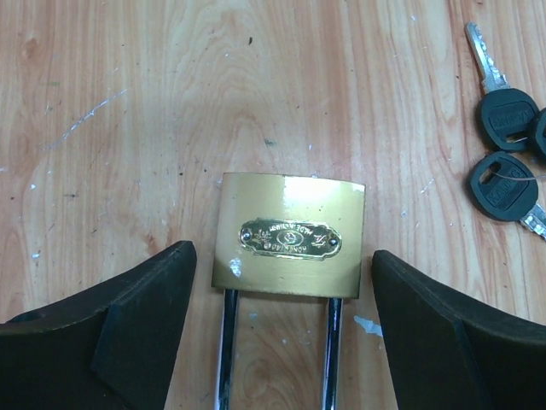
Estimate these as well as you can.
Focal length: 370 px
what depth is the brass padlock seen at x=289, y=235 at
No need to be exact. Write numbers in words. Fourteen centimetres.
The point at x=177, y=26 and the point at x=335, y=295: which one is nearer to the camera? The point at x=335, y=295.
depth from camera for the point at x=76, y=94
No need to be exact. Write numbers in words. Seventeen centimetres.
What is the depth value of the point at x=502, y=192? No need to be exact. Write numbers in words. Fifteen centimetres.
I'm wondering how far the brass padlock seen at x=289, y=235 is from the point at x=335, y=295. No need to be exact. Write numbers in words. Three centimetres.
Estimate the camera's range to the point at x=397, y=231. No need to be exact. Write numbers in words. Fifteen centimetres.
What is the true 3D distance from the point at x=177, y=26 to the point at x=71, y=221? No need to be exact. Write numbers in words. Ten centimetres.
